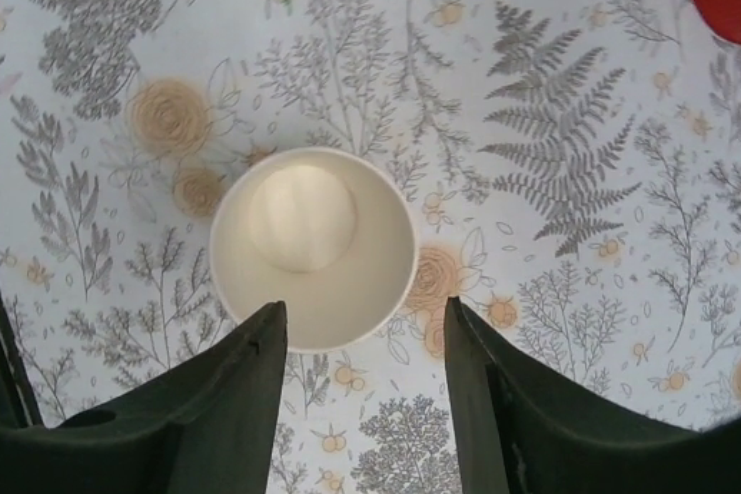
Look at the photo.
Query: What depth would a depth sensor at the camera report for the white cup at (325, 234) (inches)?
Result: about 12.7 inches
